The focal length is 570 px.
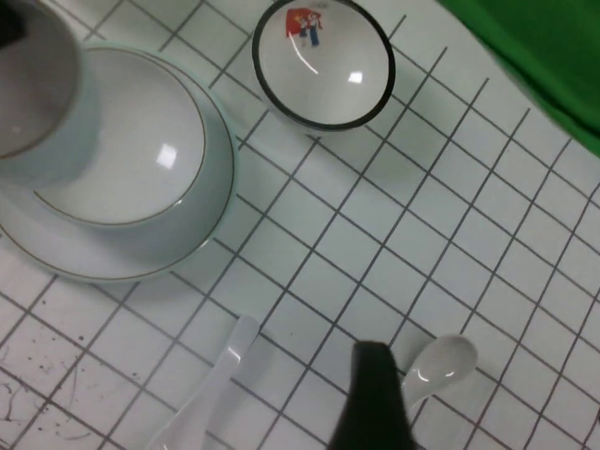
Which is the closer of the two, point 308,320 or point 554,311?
point 308,320

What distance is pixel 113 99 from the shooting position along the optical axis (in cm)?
39.9

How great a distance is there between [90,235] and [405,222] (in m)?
0.252

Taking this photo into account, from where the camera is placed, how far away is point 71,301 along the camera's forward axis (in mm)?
405

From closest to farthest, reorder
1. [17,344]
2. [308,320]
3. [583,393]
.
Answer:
[17,344] → [308,320] → [583,393]

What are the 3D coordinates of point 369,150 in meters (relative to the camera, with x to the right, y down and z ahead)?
(0.060, -0.064, 0.490)

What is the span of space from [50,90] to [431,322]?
332mm

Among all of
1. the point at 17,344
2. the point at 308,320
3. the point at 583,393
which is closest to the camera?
the point at 17,344

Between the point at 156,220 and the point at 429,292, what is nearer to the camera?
the point at 156,220

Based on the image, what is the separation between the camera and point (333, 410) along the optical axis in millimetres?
436

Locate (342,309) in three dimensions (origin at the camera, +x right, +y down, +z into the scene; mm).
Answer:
(34, 68, 454)

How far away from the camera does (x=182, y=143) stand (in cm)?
39.8

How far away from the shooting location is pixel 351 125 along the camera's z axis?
0.432m

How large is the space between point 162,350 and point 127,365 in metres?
0.026

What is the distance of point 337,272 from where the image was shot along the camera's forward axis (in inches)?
18.10

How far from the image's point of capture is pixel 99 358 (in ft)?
1.318

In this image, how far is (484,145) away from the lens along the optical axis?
1.705 feet

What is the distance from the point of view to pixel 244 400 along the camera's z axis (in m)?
0.421

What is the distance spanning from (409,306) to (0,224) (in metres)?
0.314

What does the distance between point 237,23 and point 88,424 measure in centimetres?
33.5

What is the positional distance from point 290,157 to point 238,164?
0.052 m

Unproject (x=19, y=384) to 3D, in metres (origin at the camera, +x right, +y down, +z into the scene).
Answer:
(-0.191, 0.109, 0.386)
